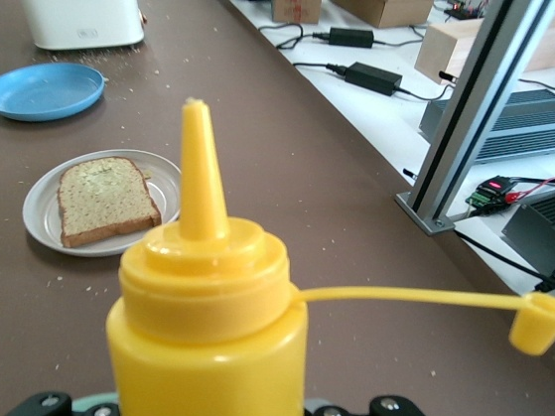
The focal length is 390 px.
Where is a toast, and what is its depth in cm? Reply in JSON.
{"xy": [105, 201], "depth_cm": 48.0}
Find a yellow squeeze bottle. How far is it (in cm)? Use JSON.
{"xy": [207, 325], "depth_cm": 7.6}
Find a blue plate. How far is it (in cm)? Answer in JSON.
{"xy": [48, 91], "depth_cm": 69.4}
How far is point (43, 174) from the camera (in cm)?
54.8
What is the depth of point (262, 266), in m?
0.081
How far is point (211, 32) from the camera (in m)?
0.963
